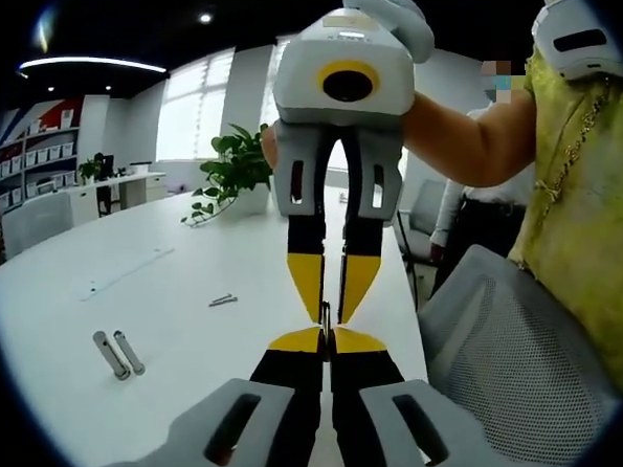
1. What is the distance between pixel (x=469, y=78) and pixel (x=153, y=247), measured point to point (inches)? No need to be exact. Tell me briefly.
The Euclidean distance from pixel (x=469, y=78) to pixel (x=153, y=247) measures 121 in.
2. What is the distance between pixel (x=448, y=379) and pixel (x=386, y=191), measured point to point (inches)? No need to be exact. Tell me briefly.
The Euclidean distance from pixel (x=448, y=379) to pixel (x=386, y=191) measures 11 in.
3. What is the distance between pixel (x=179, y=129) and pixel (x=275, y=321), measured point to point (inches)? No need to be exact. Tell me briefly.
The Euclidean distance from pixel (x=179, y=129) to pixel (x=275, y=321) measures 156 in.
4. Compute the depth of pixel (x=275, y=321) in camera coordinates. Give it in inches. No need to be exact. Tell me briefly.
Seen from the camera, pixel (x=275, y=321) lies at a depth of 12 in.
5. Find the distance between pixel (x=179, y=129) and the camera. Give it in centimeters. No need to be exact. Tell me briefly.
Seen from the camera, pixel (x=179, y=129) lies at a depth of 298 cm.
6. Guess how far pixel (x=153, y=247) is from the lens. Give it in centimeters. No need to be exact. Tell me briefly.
From where the picture was taken, pixel (x=153, y=247) is about 49 cm away.
